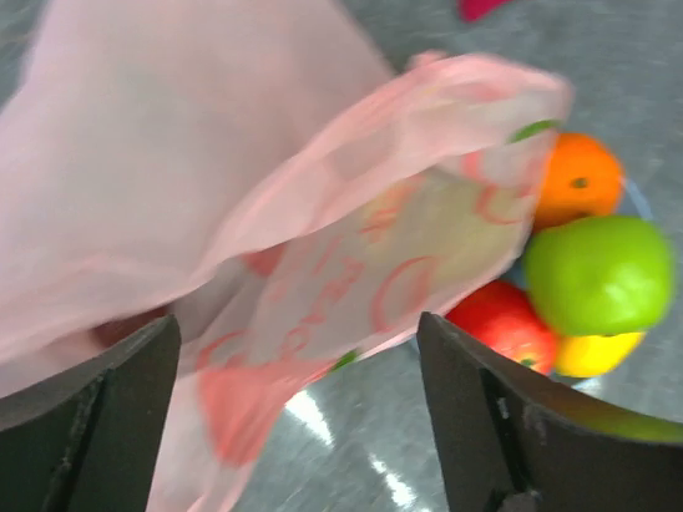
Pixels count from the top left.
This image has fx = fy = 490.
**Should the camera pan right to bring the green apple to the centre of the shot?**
yes

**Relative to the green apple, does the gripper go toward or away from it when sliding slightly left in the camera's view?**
away from

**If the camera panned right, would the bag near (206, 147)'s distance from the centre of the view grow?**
yes

